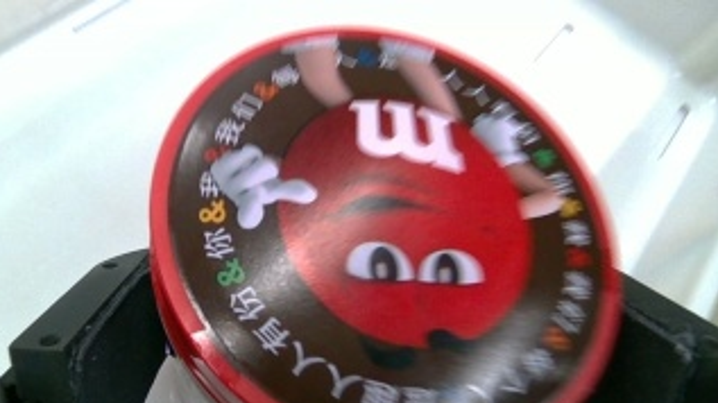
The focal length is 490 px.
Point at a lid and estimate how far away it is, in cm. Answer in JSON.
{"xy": [386, 277], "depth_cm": 6.0}
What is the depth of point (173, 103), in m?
0.156
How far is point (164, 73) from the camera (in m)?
0.160
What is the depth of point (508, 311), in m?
0.063
